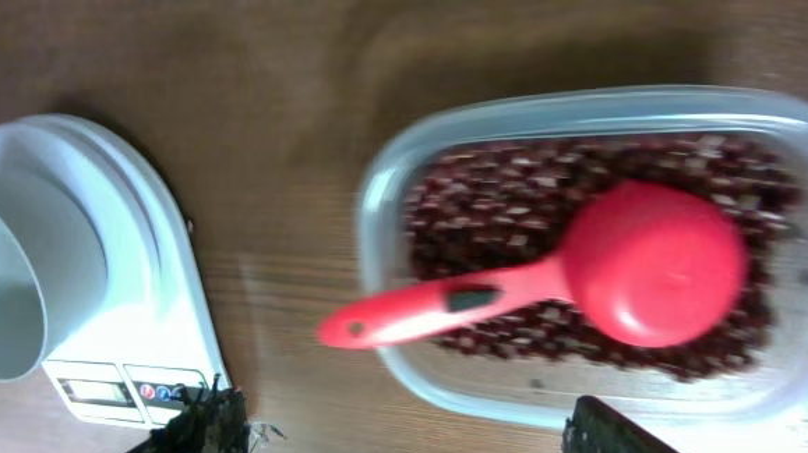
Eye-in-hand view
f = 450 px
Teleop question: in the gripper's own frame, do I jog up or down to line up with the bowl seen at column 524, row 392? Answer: Down
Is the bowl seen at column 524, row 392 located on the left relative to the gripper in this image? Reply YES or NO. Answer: NO
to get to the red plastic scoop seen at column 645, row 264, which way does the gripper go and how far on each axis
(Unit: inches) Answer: Right: 2.9 in, up: 0.3 in, forward: 2.3 in
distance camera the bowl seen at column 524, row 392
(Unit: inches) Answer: Roughly 7.1 in
